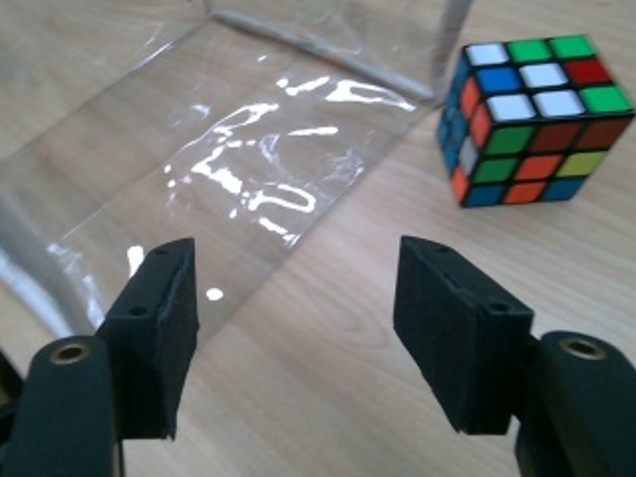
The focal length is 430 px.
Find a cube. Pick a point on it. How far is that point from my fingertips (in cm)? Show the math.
Where the fingertips would meet: at (293, 263), depth ≈ 11.2 cm
Cube: at (539, 110), depth ≈ 17.9 cm
Forward = object depth - fingertip depth = 17.9 - 11.2 = 6.7 cm
Right of the fingertips ≈ 10.8 cm
Down from the fingertips ≈ -6.0 cm
Straight-line distance = √(forward² + right² + down²) = √(6.7² + 10.8² + (-6.0)²) = 14.1 cm
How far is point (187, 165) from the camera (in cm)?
26.3
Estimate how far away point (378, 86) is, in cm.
28.2
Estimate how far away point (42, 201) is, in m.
0.261
